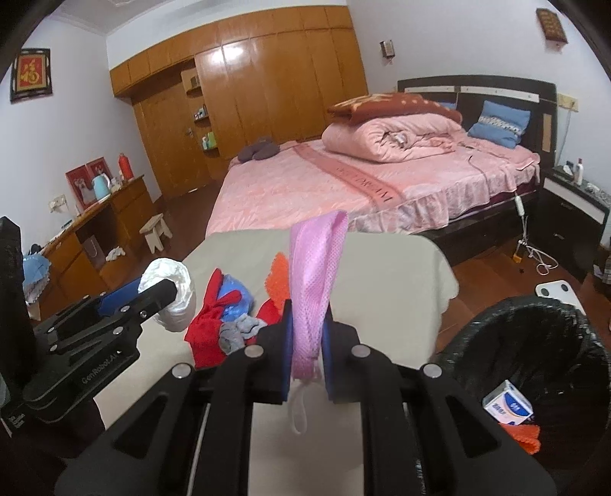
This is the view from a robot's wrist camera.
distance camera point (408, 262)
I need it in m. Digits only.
0.380
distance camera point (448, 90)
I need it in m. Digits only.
1.434
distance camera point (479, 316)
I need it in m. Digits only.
0.226
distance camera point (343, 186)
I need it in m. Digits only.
0.892
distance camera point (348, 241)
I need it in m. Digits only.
0.461
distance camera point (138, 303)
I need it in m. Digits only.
0.121
